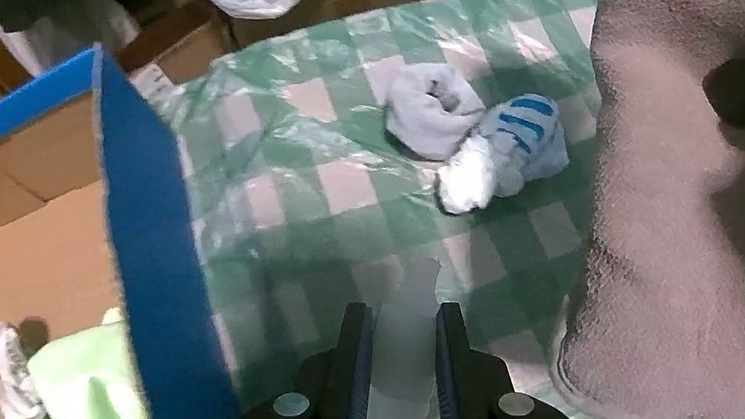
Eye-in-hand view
Which side of the light green cloth at (86,382) would you tap to send it toward the middle of the picture, right or left? Format: JSON
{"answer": "left"}
If the wrist turned the camera toward the light green cloth at (86,382), would it be turning right or left? Format: JSON
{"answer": "left"}
